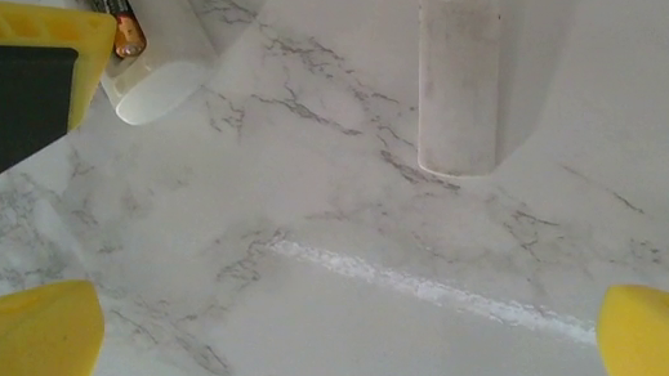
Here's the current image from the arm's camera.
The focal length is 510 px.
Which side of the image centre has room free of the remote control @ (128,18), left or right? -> Right.
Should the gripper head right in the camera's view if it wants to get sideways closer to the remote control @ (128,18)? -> No.
